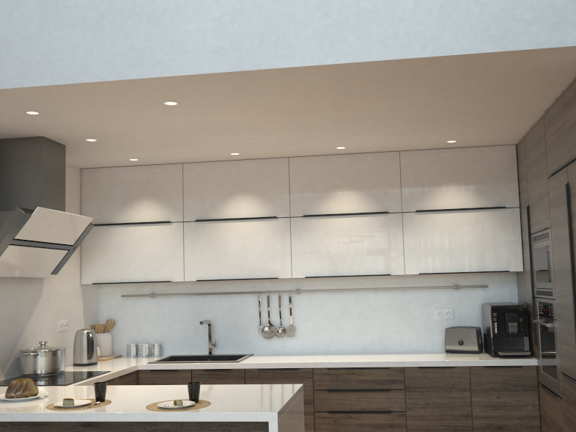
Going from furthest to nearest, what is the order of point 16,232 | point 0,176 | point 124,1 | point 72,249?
point 72,249 > point 0,176 > point 16,232 > point 124,1

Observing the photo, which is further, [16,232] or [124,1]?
[16,232]

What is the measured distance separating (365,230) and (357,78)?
1.95 meters

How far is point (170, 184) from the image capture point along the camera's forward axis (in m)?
5.23

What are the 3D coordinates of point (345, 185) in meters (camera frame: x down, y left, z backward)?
(-0.23, -0.44, -5.00)

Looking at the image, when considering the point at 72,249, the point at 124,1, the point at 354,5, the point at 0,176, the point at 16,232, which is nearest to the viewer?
the point at 354,5

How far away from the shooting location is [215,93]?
3376 mm

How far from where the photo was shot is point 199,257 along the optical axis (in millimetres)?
5134

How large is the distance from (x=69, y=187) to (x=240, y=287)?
1577 millimetres

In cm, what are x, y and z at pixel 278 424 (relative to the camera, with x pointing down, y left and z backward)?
(92, 4, -287)

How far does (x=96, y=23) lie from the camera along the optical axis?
3178 millimetres

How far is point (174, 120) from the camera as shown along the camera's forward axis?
154 inches

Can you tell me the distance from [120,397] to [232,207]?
206 centimetres

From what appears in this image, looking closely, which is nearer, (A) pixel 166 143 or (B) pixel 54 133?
(B) pixel 54 133

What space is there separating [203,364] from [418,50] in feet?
9.40

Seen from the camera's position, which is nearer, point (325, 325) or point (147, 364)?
point (147, 364)

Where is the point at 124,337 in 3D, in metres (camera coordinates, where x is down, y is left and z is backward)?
(1.02, 1.38, -5.50)

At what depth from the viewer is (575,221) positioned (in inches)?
131

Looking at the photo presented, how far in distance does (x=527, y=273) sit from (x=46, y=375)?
11.0ft

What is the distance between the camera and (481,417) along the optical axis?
4414mm

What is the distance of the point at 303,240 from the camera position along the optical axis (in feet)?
16.4

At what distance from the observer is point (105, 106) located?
141 inches

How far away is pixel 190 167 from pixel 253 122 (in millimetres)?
1370
